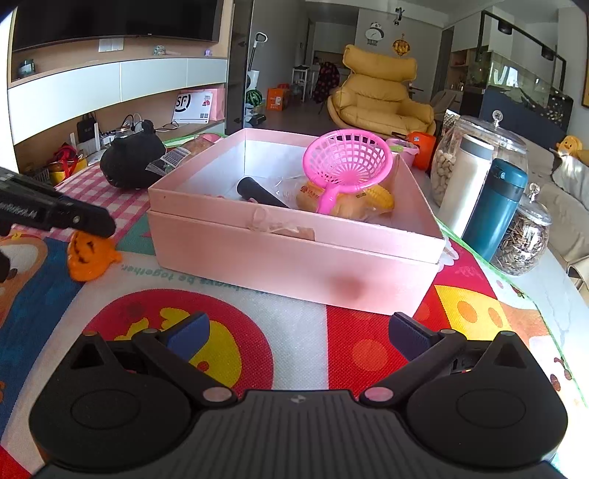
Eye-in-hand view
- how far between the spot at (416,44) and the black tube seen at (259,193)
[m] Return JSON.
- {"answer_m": 5.527}
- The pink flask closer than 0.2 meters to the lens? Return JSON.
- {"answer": null}
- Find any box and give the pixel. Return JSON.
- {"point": [295, 254]}
